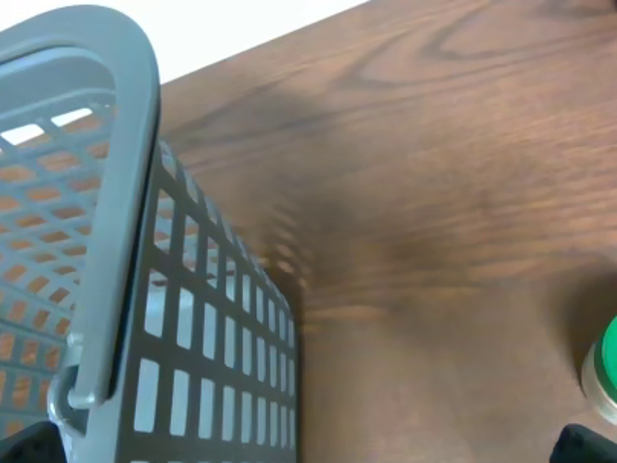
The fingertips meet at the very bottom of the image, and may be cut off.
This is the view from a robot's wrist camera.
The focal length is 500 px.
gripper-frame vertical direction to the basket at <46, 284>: down
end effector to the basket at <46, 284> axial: 308 mm
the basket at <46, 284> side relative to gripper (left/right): left
